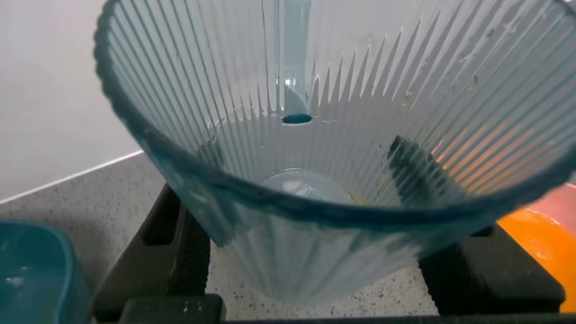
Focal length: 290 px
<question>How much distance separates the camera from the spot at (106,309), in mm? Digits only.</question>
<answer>60</answer>
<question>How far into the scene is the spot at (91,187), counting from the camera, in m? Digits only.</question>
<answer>0.377</answer>
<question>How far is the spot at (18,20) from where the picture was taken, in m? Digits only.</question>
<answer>0.250</answer>
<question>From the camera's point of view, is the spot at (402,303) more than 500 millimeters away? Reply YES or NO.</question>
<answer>NO.</answer>
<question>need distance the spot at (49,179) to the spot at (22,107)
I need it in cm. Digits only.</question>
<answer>11.6</answer>
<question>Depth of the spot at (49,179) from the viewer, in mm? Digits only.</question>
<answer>378</answer>
